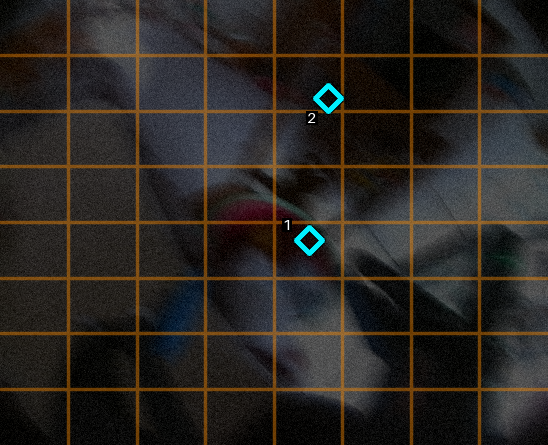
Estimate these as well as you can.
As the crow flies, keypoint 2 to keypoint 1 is two hundred fifty-five centimetres.
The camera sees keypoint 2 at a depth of two hundred thirty-four centimetres.
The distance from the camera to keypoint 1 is forty-three centimetres.
